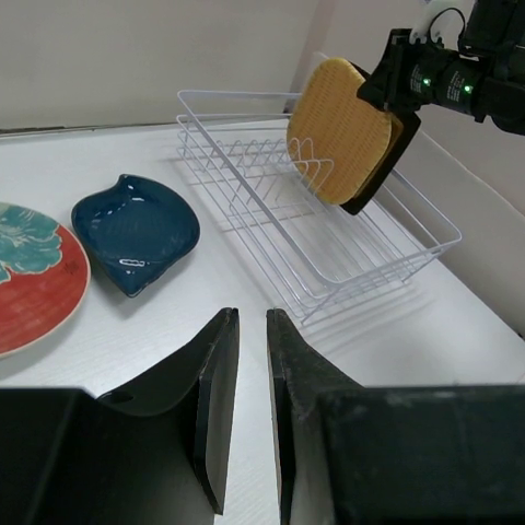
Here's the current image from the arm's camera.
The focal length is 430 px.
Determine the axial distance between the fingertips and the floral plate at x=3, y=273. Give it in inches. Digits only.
8.0
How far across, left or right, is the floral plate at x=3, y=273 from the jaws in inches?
left by 11.0
